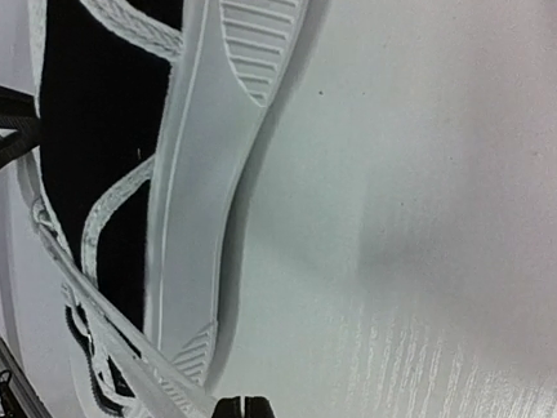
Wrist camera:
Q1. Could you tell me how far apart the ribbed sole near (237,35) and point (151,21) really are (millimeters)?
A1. 26 millimeters

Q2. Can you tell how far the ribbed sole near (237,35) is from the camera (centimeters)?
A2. 11.6 centimeters

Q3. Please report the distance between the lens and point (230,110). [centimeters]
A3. 12.6 centimeters

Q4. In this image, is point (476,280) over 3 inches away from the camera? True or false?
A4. true

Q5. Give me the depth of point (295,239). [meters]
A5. 0.152 meters

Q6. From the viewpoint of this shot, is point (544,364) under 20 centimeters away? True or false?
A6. true

